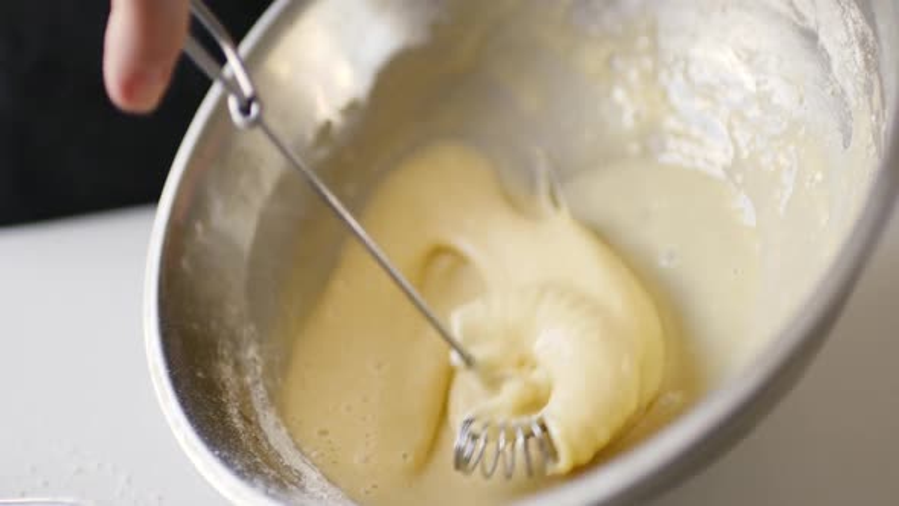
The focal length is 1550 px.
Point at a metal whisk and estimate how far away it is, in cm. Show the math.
Position in the image: (503, 445)
Edges: (453, 447), (552, 444)
Apparent size = sqrt((552 - 453)**2 + (447 - 444)**2) = 99 px
Physical size ~ 4.3 cm
Depth = focal length * physical size / apparent size = 1550 * 4.3 / 99 = 67.3 cm
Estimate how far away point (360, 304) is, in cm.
76.3
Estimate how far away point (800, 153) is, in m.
0.70
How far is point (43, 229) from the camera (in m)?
0.88
